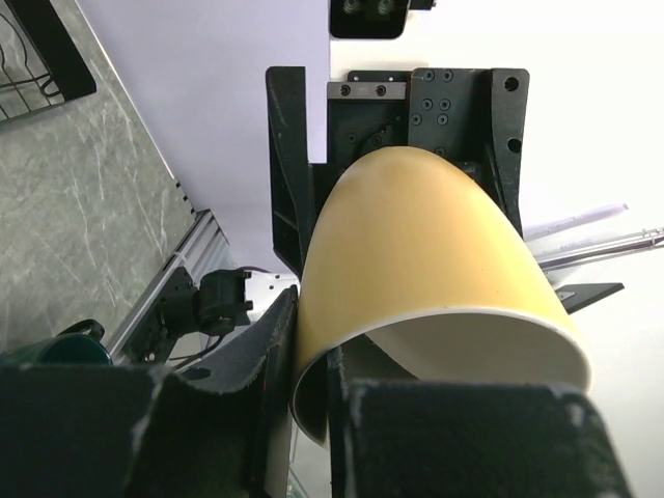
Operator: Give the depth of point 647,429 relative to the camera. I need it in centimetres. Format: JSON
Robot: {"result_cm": 116.0}
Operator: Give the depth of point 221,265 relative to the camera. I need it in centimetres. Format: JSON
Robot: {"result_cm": 85.0}
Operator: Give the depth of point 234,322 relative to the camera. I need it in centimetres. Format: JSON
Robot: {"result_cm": 57.0}
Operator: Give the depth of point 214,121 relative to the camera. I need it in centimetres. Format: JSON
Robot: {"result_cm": 75.5}
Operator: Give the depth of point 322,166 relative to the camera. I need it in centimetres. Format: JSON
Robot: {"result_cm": 23.4}
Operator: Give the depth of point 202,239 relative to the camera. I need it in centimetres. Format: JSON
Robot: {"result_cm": 79.9}
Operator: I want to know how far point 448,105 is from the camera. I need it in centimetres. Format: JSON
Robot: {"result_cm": 22.3}
